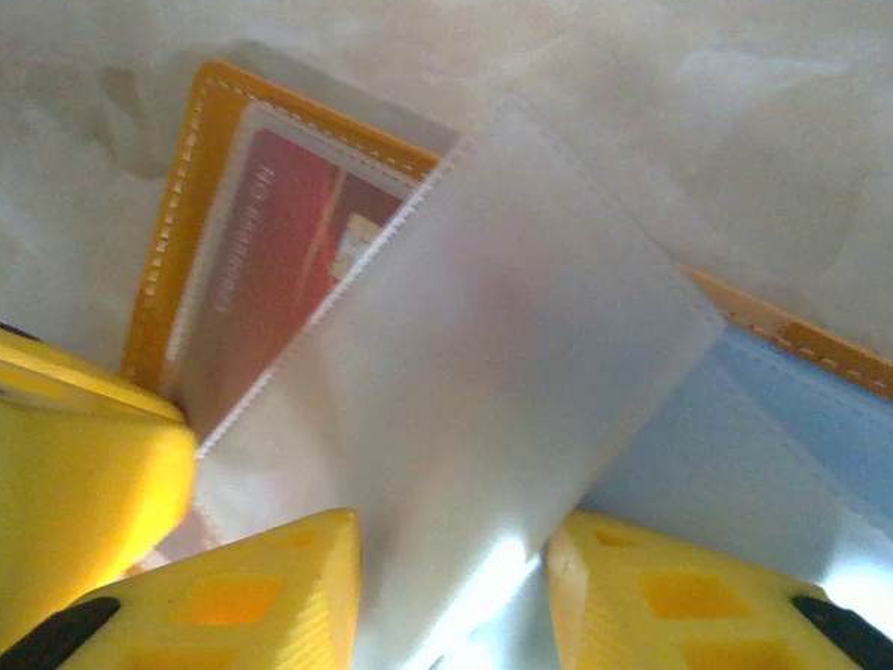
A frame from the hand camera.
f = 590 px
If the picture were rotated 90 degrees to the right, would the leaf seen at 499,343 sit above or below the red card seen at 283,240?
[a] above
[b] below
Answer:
b
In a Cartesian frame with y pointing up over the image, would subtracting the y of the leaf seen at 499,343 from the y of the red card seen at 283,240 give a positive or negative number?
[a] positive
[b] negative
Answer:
a
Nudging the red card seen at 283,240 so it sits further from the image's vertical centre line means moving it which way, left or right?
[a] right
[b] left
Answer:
b
